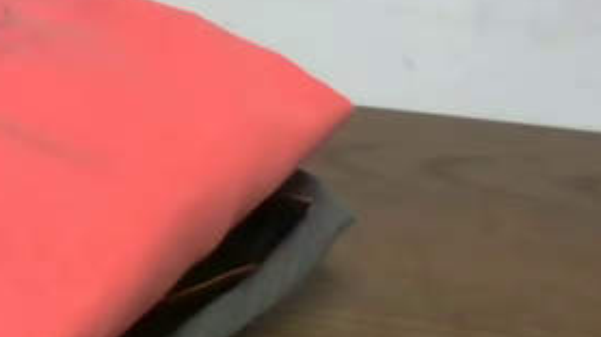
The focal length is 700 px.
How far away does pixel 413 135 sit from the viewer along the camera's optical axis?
22.65 inches

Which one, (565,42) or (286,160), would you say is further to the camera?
(565,42)

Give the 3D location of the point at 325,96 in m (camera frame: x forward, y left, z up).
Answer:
(0.266, -0.010, 0.026)

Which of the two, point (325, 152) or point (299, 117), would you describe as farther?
point (325, 152)

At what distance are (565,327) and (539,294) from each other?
29mm

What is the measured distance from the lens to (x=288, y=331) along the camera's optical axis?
0.36 meters

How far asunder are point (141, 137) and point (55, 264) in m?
0.05

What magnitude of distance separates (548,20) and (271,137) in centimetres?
40.1

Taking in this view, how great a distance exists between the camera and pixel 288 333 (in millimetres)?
356

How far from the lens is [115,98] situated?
23.7 centimetres

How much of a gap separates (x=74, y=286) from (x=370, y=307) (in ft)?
0.72

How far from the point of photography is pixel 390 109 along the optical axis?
61.6 centimetres

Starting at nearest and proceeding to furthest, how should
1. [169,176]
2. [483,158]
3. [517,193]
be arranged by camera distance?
[169,176] → [517,193] → [483,158]

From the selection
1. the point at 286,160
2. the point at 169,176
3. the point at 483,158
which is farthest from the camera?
the point at 483,158

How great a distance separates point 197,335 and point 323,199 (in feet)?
0.28

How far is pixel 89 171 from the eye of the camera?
0.21 m

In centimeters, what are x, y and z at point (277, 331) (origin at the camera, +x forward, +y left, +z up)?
(35.8, 1.1, -8.4)

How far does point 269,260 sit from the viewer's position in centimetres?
27.5

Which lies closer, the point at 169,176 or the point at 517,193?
the point at 169,176

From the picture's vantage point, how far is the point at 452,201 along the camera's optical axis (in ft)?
1.58

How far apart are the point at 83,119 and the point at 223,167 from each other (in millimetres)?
47

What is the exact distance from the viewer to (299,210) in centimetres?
28.8

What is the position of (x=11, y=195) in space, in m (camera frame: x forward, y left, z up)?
(0.201, 0.081, -0.008)
